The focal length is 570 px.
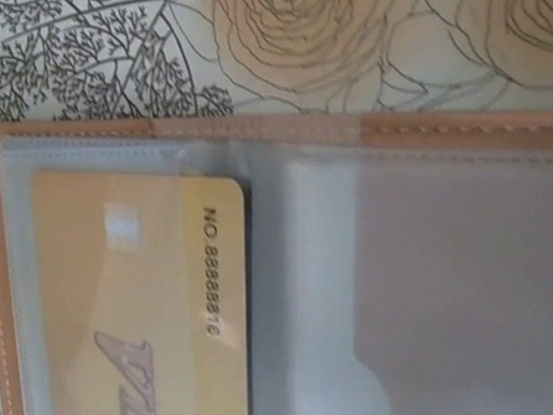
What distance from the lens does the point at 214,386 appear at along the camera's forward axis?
0.120 m

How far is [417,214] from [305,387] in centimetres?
4.2

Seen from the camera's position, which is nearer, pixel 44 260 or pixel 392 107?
pixel 392 107

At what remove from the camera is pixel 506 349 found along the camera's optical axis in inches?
3.86

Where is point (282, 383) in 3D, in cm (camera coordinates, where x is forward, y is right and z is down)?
(11.7, 0.1, 3.6)

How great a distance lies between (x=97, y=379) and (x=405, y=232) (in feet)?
0.278

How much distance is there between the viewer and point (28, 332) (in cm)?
14.6

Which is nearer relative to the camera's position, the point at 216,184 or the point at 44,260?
the point at 216,184

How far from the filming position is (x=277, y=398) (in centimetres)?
11.8

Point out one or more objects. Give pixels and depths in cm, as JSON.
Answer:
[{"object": "card holder", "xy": [336, 131], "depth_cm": 10.5}]

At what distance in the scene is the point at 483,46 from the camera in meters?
0.093

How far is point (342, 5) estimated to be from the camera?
0.333 feet

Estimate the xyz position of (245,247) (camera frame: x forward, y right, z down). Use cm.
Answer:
(11.0, -0.6, 0.8)

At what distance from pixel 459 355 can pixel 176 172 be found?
6.3 cm

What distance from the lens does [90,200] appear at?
0.127 metres

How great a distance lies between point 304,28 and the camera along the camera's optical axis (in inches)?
4.13

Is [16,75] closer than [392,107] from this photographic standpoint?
No

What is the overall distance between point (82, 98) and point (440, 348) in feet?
0.301
